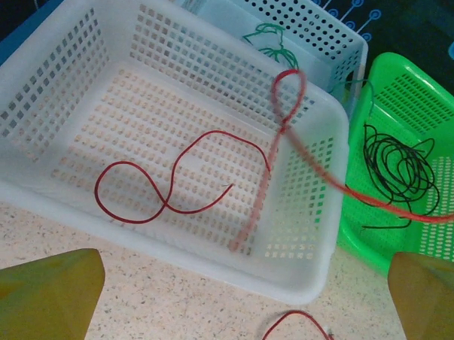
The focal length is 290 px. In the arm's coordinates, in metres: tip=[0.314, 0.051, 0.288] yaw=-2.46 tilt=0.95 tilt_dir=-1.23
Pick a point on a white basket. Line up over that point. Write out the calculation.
White basket: pixel (45, 77)
Spot straight below the gripper: (142, 278)
Error right in the image ≈ -0.125 m
Error up in the image ≈ 0.180 m
Image right, in the arm's axes = (cos(yaw), sin(yaw)) = (cos(-2.46), sin(-2.46)) = (-0.777, -0.630)
Image up, in the arm's axes = (-sin(yaw), cos(yaw)) = (0.630, -0.777)
Move = error right × image right + error up × image up = -0.125 × (-0.777, -0.630) + 0.180 × (0.630, -0.777) = (0.211, -0.061) m
Target = tip + move = (0.314, 0.051) + (0.211, -0.061) = (0.525, -0.010) m
Length of the move = √(0.211² + (-0.061)²) = 0.220 m
Already lined up (within 0.02 m)? 0.220 ≥ 0.02, so no
